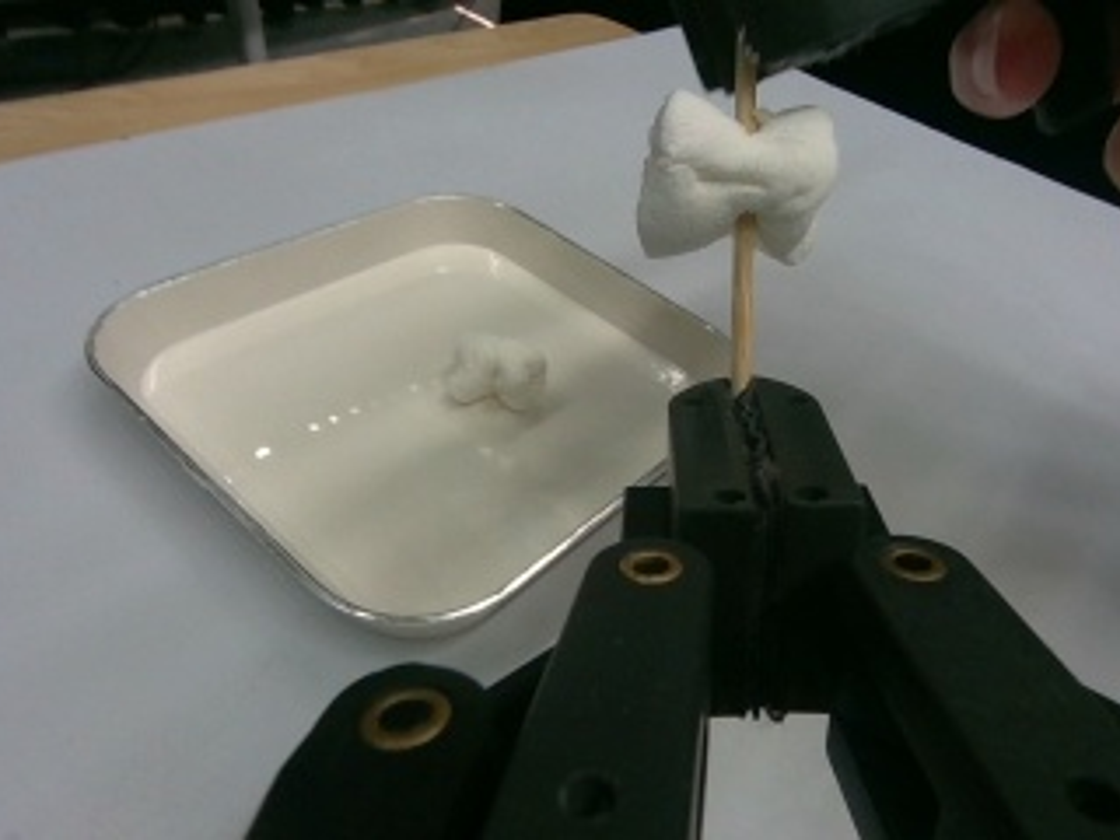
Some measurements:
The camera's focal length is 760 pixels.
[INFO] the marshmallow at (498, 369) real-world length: 28 millimeters.
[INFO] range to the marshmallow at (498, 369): 235 millimeters.
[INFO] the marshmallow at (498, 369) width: 18 millimeters.
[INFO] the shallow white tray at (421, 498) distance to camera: 206 millimeters.
